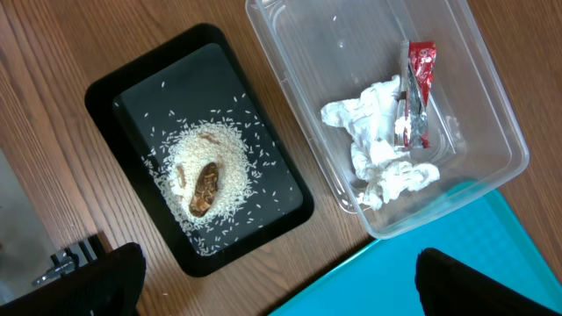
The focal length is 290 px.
How far back from the lens is the surface at column 407, row 292, in mm? Reply in plain English.
Answer: It's about 402 millimeters away.
does the surface at column 460, row 186 exceed 720 millimeters in distance from the camera
Return a boolean.
Answer: False
How far does the camera sit from the surface at column 314, row 134, in mm? Reply in plain English.
Answer: Somewhere near 378 millimeters.
Tell me how far into the scene the surface at column 546, row 111 sits, measured from the camera. Give it in mm. Reply in plain English.
Answer: Approximately 398 millimeters.
